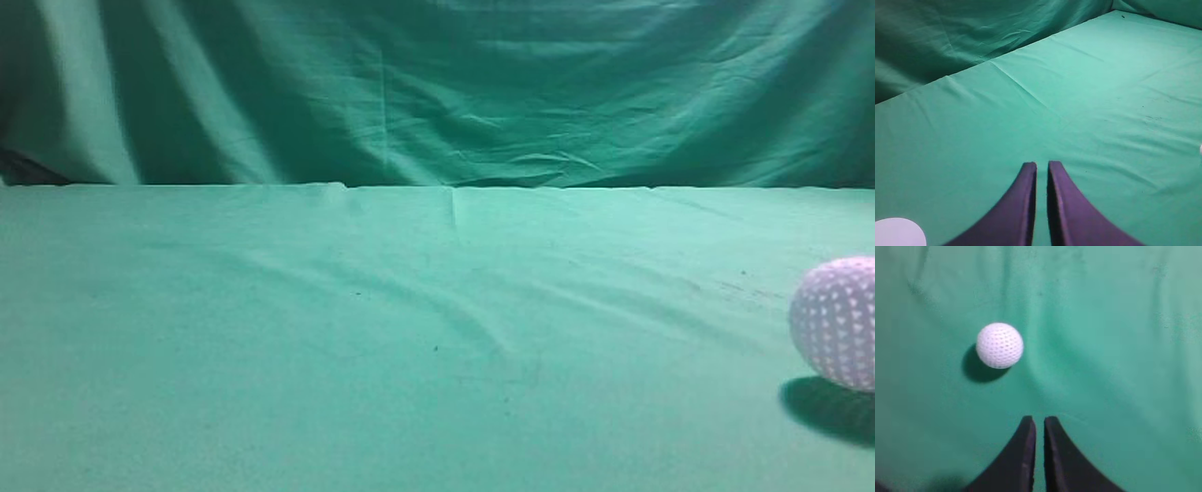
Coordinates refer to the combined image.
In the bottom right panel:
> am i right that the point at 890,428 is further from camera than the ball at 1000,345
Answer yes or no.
Yes.
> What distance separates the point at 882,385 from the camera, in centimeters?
24.5 cm.
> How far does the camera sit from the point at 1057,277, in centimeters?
24.7 cm.
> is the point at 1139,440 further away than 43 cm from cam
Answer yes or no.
No.
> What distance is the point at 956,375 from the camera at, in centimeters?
24.3 cm.
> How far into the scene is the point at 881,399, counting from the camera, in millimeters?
244 mm.
